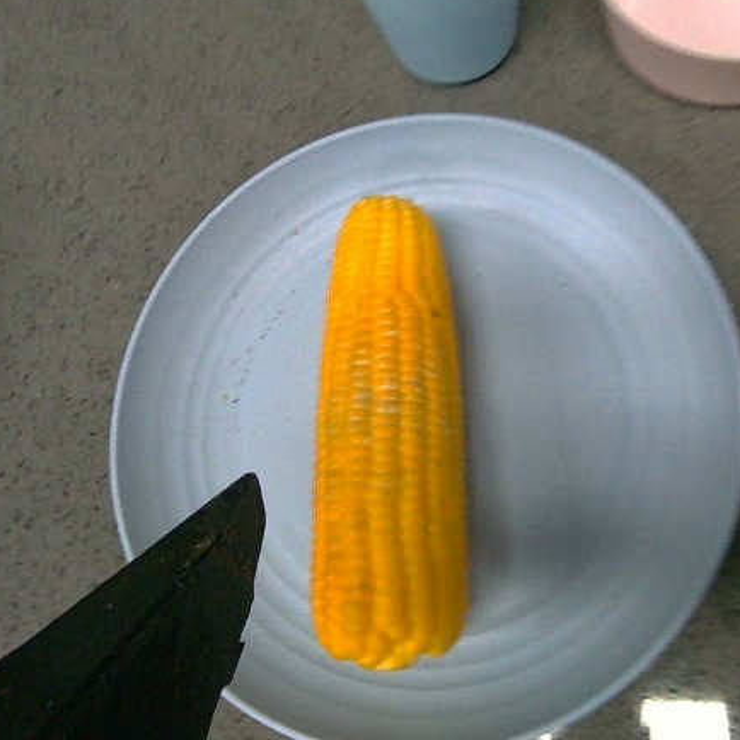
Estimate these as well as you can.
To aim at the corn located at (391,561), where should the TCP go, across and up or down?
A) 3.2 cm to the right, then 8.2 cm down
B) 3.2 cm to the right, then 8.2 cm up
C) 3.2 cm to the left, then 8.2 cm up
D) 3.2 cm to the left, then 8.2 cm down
D
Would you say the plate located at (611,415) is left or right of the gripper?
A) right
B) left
A
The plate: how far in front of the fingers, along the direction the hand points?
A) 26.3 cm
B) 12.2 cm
B
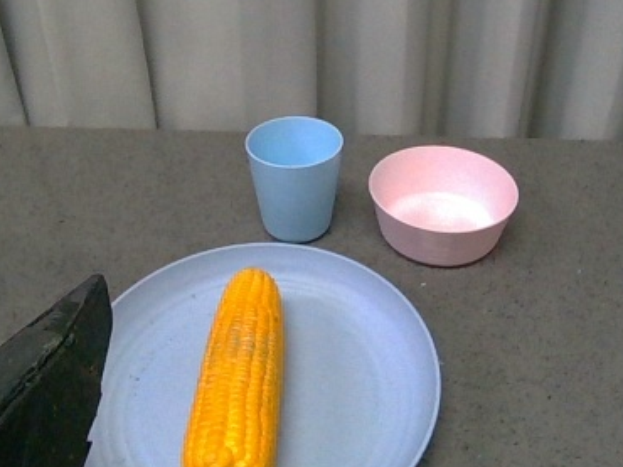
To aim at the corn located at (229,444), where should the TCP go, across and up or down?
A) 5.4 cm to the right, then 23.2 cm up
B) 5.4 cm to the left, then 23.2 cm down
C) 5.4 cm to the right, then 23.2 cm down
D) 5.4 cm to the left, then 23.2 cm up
B
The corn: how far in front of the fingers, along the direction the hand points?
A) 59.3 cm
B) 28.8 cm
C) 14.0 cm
C
